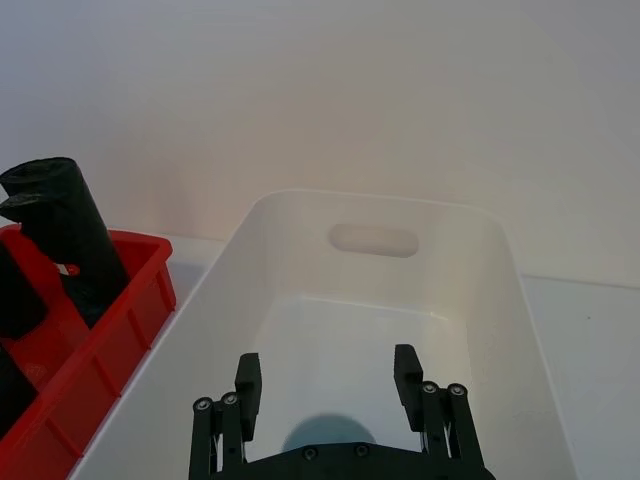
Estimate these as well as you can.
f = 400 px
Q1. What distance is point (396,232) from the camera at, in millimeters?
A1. ~337 mm

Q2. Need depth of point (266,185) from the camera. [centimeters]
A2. ~41.5 cm

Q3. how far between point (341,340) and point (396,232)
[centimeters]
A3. ~10.6 cm

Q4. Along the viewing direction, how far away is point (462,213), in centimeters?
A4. ~30.8 cm

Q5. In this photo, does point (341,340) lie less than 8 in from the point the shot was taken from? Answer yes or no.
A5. no

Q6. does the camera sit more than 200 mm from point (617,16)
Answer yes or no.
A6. yes

